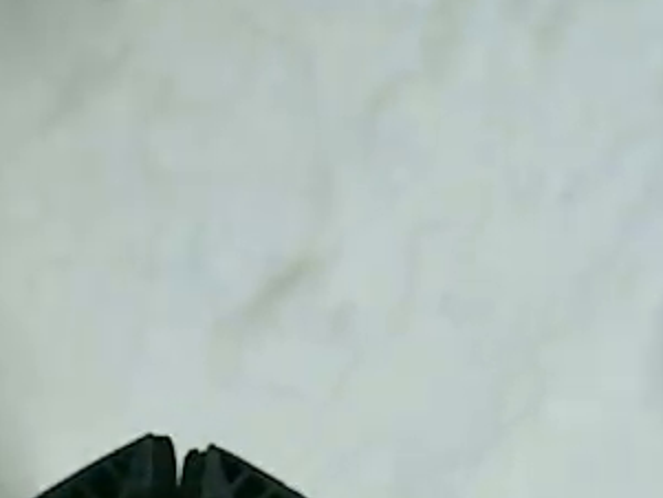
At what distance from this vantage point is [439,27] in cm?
21.4

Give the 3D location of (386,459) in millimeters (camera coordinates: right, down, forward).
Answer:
(13, 49, 229)

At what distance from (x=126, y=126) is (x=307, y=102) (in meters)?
0.038

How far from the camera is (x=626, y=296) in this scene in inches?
9.17

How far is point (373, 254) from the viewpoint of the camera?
0.220 meters

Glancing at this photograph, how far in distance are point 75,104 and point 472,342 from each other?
10.1 cm

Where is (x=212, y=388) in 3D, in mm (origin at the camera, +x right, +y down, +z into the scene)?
(-26, 31, 218)

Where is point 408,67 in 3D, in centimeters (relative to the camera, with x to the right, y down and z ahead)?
(1.6, -3.8, 21.4)

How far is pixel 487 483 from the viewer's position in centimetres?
23.5

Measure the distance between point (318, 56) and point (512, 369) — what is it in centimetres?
8.3

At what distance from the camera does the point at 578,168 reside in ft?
0.739

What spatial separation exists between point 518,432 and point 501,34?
0.293 feet

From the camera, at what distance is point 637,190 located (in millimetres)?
229

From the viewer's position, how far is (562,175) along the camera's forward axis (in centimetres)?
22.5

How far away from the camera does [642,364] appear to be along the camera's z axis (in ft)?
0.776

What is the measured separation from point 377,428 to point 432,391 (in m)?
0.015

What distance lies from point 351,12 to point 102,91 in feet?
0.175

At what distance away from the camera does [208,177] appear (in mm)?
210
